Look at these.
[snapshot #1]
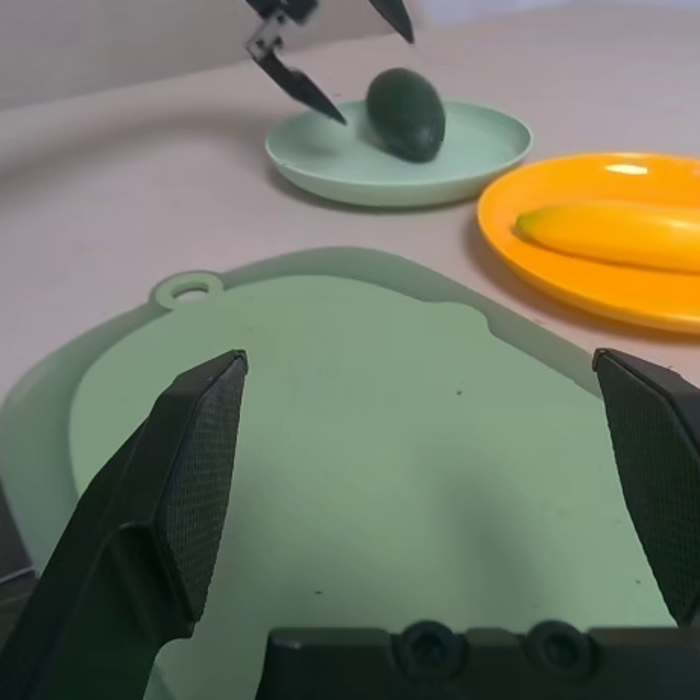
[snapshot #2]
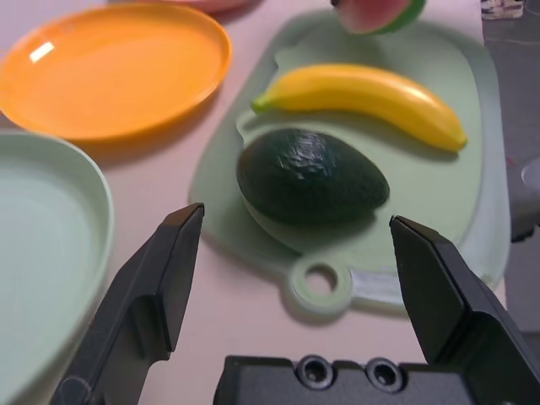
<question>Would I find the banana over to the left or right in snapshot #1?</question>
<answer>right</answer>
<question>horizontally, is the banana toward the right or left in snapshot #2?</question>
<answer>right</answer>
